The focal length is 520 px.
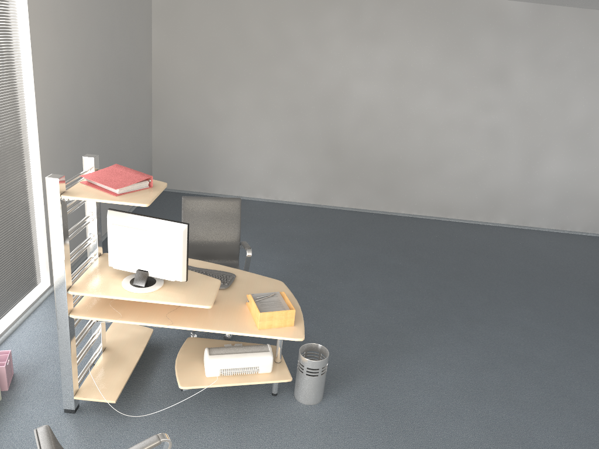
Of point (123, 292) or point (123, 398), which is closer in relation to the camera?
point (123, 292)

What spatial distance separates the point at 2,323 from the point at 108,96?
2.63 meters

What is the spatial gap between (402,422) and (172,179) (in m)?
5.12

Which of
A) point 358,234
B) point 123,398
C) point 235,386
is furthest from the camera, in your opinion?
point 358,234

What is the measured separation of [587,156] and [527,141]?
2.85 ft

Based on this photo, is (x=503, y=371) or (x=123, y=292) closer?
(x=123, y=292)

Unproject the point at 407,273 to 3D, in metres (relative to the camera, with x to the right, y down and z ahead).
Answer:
(1.20, 0.55, 5.75)

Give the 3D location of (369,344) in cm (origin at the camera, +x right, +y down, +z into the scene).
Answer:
(59, 101, 438)

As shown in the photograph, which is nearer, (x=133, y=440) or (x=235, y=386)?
(x=133, y=440)

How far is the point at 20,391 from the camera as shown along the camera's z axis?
136 inches

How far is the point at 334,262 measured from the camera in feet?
19.1

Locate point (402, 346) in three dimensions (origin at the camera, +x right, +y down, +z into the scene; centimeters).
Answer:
(88, 103, 440)

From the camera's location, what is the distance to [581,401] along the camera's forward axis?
3951 mm

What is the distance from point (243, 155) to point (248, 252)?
3.55 meters

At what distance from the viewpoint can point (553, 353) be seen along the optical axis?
4536mm

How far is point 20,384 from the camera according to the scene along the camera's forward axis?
11.5 ft

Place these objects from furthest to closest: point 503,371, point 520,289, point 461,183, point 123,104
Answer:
point 461,183, point 123,104, point 520,289, point 503,371

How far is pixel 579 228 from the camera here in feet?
24.9

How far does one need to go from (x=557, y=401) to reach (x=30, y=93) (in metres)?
4.70

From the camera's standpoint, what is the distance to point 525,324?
195 inches

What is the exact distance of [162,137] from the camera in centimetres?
729

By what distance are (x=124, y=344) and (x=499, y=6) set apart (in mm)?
5945

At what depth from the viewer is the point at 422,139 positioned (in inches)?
283
